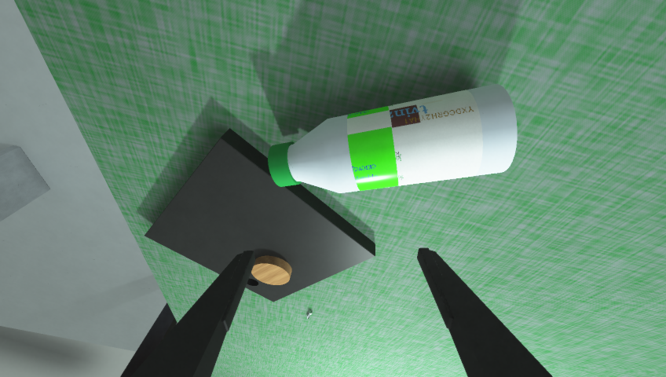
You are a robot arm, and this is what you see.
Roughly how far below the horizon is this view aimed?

about 50°

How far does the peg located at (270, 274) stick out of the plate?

about 1 centimeter

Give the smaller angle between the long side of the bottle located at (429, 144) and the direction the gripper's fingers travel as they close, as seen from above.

about 14°

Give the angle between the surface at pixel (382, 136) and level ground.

about 46°

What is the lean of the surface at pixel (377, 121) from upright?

about 22°

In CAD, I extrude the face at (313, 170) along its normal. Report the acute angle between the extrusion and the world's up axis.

about 26°

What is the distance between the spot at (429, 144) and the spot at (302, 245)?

about 16 centimeters

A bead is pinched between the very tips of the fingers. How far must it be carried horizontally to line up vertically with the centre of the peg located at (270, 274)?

about 16 centimeters

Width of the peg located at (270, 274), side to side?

about 4 centimeters

